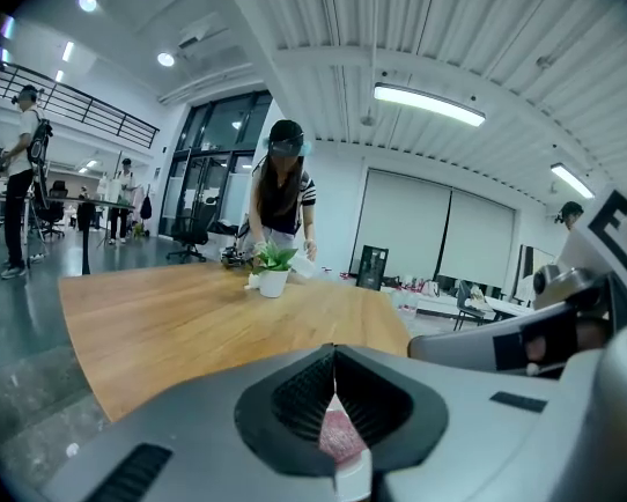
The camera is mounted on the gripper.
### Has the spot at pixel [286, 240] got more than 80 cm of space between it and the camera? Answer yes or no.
Yes

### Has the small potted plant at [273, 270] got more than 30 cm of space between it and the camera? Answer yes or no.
Yes

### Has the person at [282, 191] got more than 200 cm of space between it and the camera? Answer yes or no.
No

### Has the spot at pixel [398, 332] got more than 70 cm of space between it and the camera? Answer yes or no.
No

